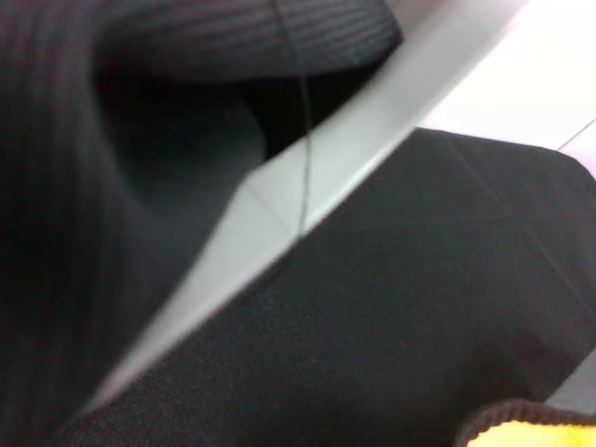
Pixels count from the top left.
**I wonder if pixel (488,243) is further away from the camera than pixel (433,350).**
yep

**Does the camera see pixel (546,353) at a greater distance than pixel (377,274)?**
yep

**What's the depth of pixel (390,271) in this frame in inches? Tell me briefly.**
The distance between the lens and pixel (390,271) is 14.9 inches.

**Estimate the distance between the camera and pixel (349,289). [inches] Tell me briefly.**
The camera is separated from pixel (349,289) by 13.5 inches.

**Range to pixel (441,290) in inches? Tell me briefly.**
The photo places pixel (441,290) at a depth of 15.8 inches.

